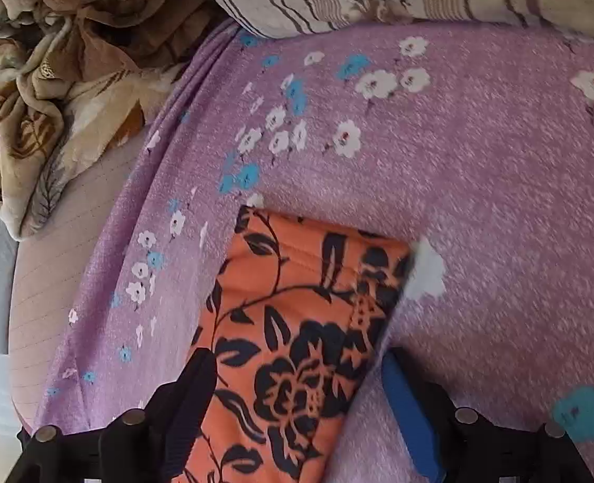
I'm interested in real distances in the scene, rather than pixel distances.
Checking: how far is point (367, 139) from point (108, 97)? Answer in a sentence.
The 3D distance between point (367, 139) and point (108, 97) comes to 0.320m.
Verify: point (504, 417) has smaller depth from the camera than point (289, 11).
Yes
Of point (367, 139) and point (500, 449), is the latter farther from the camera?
No
